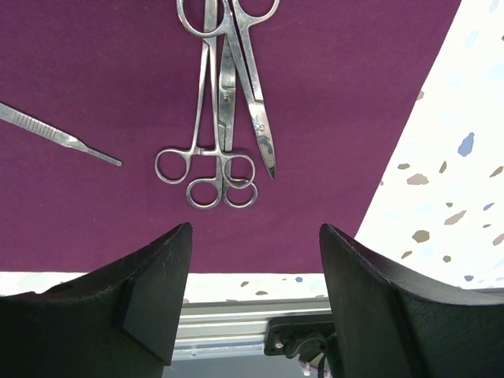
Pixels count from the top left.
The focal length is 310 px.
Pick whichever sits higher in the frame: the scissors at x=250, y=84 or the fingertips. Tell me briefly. The scissors at x=250, y=84 is higher in the frame.
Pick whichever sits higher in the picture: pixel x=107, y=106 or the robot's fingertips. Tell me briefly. In the picture, pixel x=107, y=106 appears higher than the robot's fingertips.
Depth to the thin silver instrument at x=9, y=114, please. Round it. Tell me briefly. 0.18 m or so.
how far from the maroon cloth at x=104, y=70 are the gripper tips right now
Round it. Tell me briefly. About 0.13 m.
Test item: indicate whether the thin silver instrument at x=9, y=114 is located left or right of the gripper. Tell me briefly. It's left for the thin silver instrument at x=9, y=114.
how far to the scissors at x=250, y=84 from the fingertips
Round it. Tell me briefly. Around 0.10 m, I'd say.
